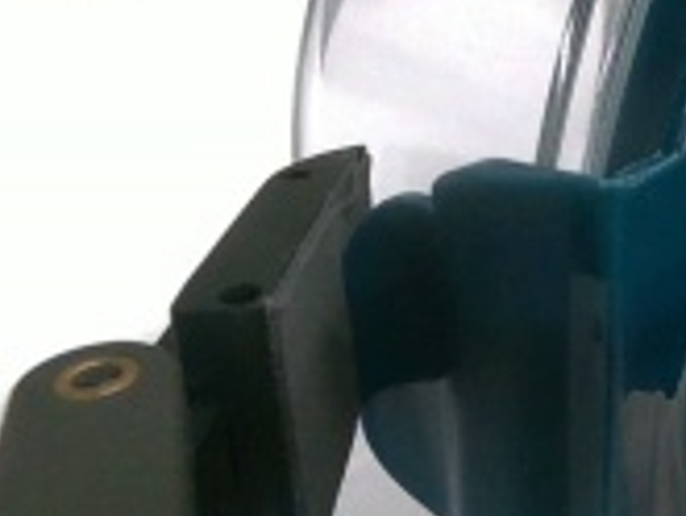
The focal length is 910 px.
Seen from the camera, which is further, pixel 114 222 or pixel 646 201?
pixel 114 222

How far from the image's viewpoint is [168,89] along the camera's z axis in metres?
0.237

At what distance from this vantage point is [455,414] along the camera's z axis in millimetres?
95

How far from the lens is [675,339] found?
87 millimetres

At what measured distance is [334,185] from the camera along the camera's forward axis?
0.101m

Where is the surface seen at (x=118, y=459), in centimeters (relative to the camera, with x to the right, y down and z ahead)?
(-1.6, 1.5, 7.0)

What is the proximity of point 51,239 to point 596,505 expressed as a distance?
14.9 cm

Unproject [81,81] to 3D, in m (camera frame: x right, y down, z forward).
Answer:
(-0.058, -0.041, 0.226)

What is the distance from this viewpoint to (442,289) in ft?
0.303

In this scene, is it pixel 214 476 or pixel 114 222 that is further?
pixel 114 222

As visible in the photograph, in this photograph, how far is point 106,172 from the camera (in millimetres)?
219

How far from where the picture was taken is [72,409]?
3.02 inches

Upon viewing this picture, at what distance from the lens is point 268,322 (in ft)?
0.262

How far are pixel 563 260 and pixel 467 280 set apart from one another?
0.036 ft

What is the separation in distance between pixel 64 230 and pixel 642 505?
0.497ft

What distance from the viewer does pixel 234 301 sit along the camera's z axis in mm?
83

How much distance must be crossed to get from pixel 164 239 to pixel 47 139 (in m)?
0.032

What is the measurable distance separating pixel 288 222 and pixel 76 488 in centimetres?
3.5

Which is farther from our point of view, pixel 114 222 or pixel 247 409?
pixel 114 222

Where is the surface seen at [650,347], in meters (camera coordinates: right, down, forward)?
(0.030, 0.009, 0.084)

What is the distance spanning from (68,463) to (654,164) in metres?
0.053
